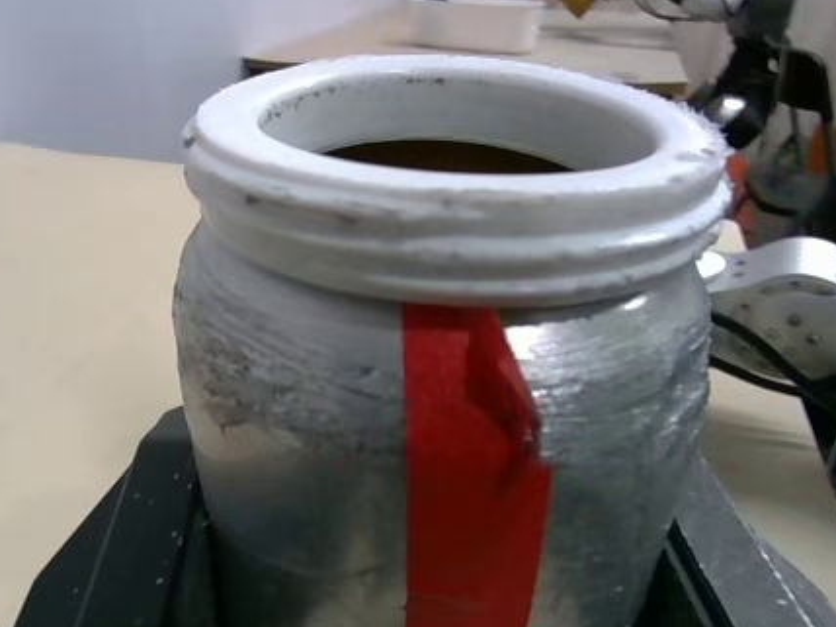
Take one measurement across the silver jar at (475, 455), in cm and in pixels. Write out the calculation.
True size ≈ 4.0 cm
Edges: (192, 434), (685, 472)
Apparent size = √((685 − 192)² + (472 − 434)²) = 494 px
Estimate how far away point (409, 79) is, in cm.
6.8
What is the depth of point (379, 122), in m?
0.070
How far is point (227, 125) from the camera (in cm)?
6.1
